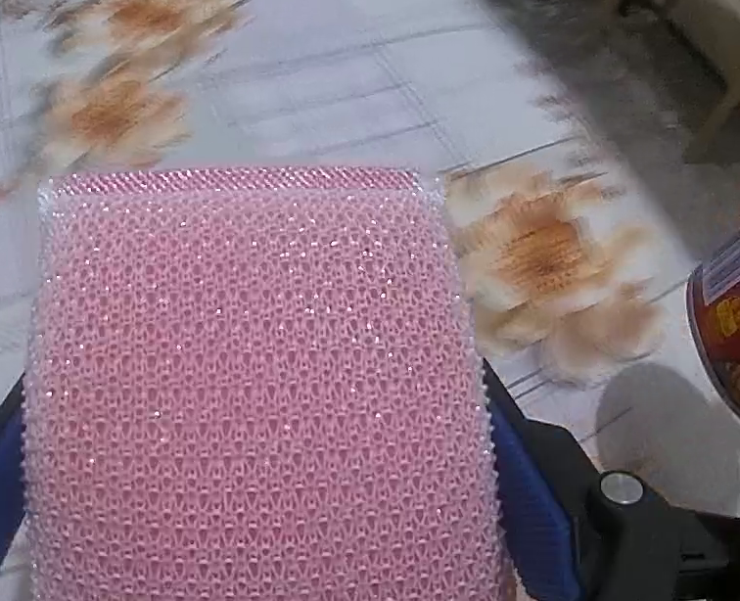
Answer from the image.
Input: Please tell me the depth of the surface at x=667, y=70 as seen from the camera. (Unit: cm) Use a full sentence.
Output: The surface at x=667, y=70 sits 132.3 centimetres from the camera.
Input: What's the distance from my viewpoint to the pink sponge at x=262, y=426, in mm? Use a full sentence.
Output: The pink sponge at x=262, y=426 lies at roughly 88 millimetres from the camera.
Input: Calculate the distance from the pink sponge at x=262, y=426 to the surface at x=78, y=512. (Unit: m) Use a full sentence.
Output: Taking depth into account, the pink sponge at x=262, y=426 and the surface at x=78, y=512 are 0.031 metres apart.
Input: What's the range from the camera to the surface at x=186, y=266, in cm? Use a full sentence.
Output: The depth of the surface at x=186, y=266 is 9.6 centimetres.
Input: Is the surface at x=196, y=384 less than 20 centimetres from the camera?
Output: Yes.
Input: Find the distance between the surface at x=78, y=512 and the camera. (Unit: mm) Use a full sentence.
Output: The depth of the surface at x=78, y=512 is 77 millimetres.
